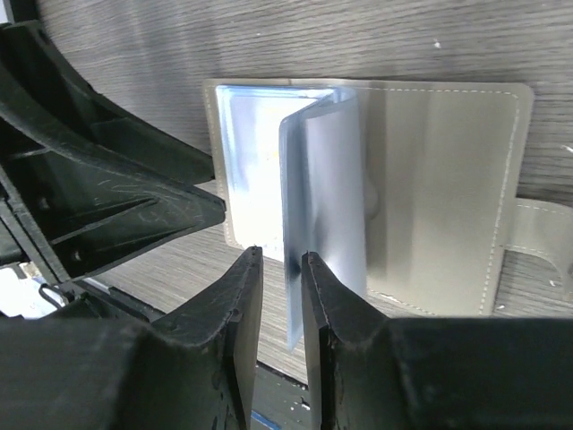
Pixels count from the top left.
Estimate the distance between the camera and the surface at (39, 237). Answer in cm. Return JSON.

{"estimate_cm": 16.3}

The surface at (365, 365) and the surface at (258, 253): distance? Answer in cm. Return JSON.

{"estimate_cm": 9.9}

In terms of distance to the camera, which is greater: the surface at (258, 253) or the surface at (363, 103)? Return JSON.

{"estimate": "surface at (363, 103)"}

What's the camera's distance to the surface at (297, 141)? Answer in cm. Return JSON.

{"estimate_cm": 12.9}

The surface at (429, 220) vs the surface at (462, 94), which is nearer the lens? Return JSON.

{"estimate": "surface at (462, 94)"}

